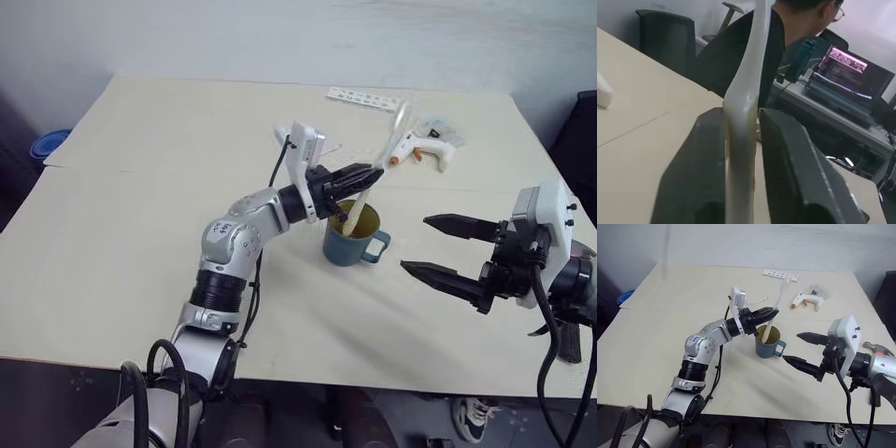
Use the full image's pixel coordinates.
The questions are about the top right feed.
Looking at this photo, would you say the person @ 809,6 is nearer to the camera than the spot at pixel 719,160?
no
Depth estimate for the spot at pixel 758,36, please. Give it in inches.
Measured from the camera, the spot at pixel 758,36 is 4.3 inches away.
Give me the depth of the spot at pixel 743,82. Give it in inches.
The spot at pixel 743,82 is at a depth of 4.1 inches.
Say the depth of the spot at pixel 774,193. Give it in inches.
The depth of the spot at pixel 774,193 is 3.0 inches.
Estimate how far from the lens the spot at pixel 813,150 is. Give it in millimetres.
From the lens, the spot at pixel 813,150 is about 73 millimetres away.
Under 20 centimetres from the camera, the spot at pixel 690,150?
yes
